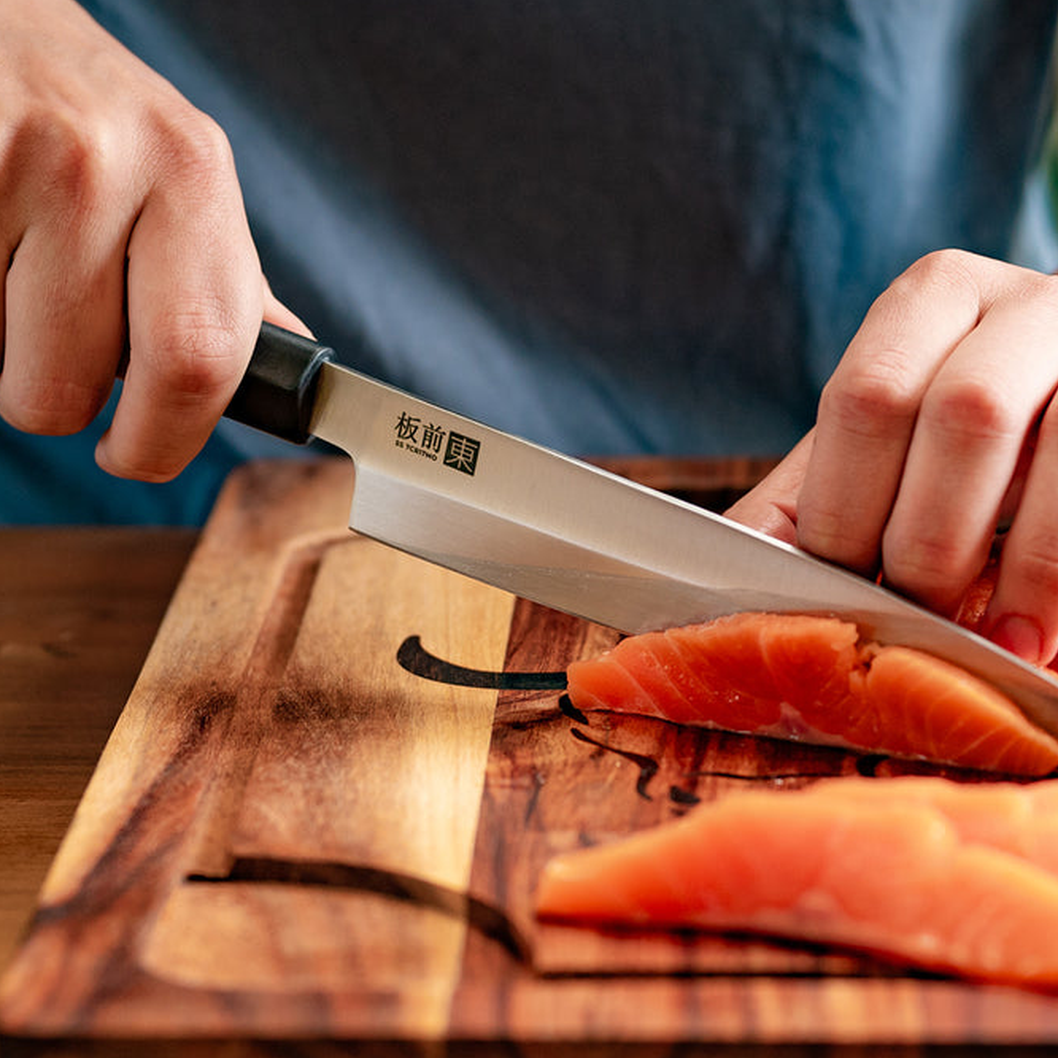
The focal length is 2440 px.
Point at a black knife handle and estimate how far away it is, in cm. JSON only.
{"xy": [280, 385], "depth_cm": 52.1}
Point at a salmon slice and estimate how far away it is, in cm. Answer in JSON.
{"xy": [855, 893], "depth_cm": 43.7}
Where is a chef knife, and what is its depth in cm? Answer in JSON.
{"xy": [617, 539], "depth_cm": 52.0}
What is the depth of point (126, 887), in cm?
45.4
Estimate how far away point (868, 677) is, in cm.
49.5
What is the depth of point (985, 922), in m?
0.429
